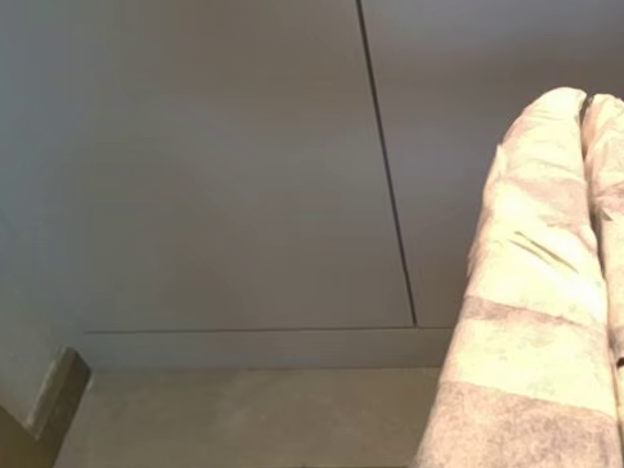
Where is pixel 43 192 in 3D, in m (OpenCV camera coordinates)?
(-0.291, -0.051, 1.034)

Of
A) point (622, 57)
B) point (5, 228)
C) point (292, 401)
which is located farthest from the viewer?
point (292, 401)

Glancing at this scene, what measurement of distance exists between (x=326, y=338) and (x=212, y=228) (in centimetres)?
27.1

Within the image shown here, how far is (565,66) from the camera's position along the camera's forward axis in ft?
2.577

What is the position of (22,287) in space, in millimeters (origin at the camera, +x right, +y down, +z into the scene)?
(-358, 63, 1197)

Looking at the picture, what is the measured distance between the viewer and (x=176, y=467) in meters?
1.256

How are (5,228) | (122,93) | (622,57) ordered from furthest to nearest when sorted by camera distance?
(5,228)
(122,93)
(622,57)

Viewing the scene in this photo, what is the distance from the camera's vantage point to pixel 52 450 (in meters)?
1.283

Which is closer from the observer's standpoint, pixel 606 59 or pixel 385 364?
pixel 606 59

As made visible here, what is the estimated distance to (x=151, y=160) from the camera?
97.5 centimetres

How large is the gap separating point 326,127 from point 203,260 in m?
0.295

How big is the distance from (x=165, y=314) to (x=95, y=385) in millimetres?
210

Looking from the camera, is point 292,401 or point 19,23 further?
point 292,401

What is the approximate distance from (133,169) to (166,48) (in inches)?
7.40

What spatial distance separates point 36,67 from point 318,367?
610 millimetres

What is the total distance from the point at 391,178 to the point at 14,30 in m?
0.390

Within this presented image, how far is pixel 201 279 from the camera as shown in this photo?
45.22 inches

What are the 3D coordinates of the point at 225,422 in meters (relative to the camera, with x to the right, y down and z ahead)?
(-0.115, 0.263, 1.281)

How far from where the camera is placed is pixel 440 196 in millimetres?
962

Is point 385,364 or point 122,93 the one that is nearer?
point 122,93

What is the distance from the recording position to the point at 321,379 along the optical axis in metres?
1.291

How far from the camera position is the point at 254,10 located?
79.1 cm

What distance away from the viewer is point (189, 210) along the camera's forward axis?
40.79 inches
